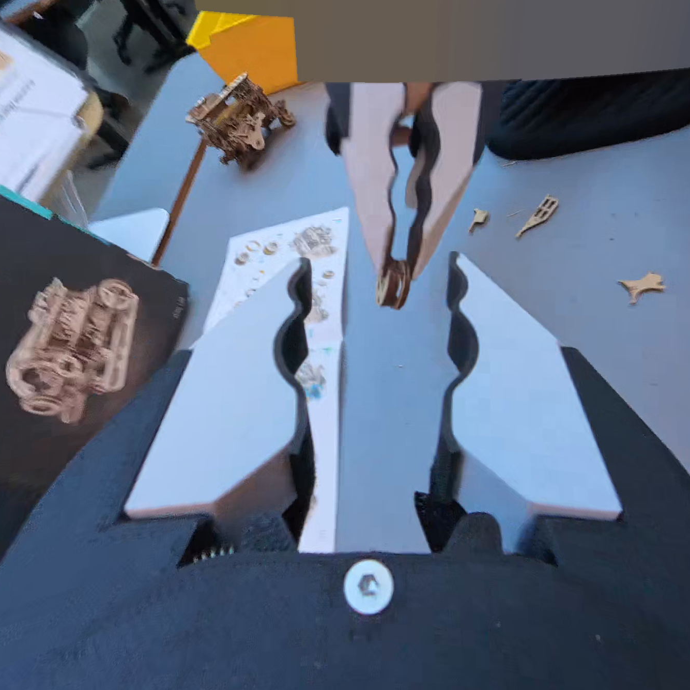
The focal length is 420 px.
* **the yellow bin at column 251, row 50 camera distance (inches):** 20
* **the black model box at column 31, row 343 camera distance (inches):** 13
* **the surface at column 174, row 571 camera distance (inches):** 2
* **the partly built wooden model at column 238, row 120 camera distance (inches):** 19
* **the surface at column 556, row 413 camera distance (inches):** 3
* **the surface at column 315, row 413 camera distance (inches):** 13
